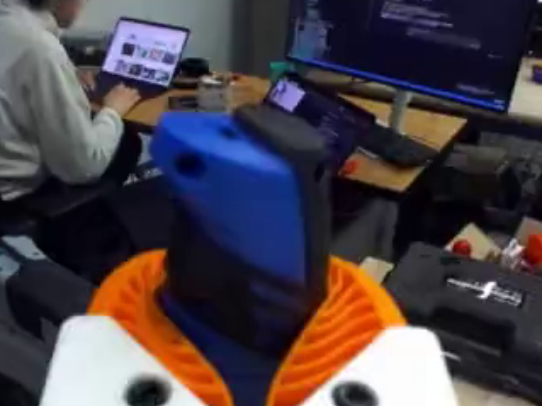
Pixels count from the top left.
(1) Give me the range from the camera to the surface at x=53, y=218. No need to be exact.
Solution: Approximately 151 centimetres
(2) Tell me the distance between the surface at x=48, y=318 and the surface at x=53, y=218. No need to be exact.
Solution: Approximately 110 centimetres
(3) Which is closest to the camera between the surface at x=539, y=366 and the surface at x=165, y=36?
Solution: The surface at x=539, y=366
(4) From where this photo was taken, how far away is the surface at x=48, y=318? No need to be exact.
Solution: Approximately 47 centimetres
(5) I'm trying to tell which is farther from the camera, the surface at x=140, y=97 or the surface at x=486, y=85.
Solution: The surface at x=140, y=97
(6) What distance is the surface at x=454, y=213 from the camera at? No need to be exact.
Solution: Approximately 273 centimetres
